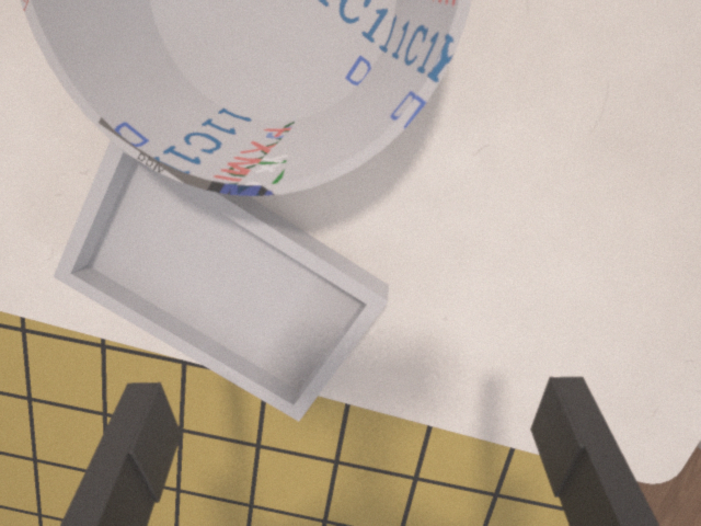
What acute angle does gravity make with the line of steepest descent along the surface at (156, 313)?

1°

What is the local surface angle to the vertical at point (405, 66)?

26°

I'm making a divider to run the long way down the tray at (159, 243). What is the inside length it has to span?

94mm

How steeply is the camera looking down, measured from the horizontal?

70°

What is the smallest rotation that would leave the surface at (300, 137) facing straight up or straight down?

64°

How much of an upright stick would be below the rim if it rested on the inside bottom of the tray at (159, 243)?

9mm

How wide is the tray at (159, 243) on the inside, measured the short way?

51mm

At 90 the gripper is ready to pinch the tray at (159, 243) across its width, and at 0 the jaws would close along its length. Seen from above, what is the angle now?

33°

